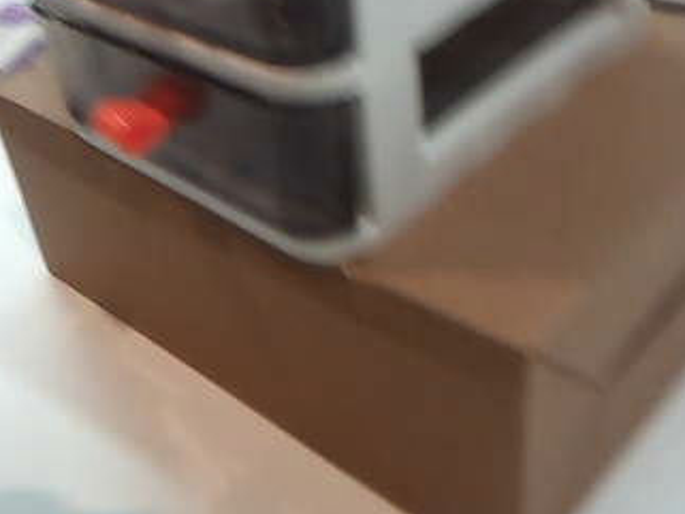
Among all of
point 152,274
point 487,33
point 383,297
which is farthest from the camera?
point 152,274

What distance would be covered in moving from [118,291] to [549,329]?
0.192 meters

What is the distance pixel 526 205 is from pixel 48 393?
0.194 m

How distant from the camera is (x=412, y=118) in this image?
260 mm

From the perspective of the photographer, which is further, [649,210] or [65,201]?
[65,201]

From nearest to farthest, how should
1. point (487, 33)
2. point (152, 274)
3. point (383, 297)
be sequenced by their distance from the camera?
point (383, 297) < point (487, 33) < point (152, 274)

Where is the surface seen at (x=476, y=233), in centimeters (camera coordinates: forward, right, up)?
(27.0, 3.6, 0.7)

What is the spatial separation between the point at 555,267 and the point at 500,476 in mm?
58

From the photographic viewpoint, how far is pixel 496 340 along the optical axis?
241mm

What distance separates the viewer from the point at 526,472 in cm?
26.2

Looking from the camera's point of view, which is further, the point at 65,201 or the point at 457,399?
the point at 65,201

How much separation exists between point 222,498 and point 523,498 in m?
0.103

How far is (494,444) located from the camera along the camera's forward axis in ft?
0.862

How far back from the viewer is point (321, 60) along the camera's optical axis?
23.5 cm

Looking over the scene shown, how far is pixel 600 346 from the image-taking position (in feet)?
0.883

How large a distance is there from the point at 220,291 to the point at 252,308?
15 millimetres

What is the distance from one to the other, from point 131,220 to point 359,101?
0.125 meters

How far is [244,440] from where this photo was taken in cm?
33.8

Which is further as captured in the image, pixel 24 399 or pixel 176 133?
pixel 24 399

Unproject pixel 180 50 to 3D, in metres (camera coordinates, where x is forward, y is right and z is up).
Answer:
(0.261, -0.044, 0.057)

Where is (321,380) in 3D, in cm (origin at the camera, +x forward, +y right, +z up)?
(30.3, -0.7, -3.8)

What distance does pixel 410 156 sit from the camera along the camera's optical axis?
0.873 feet

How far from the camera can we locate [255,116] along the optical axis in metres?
0.255
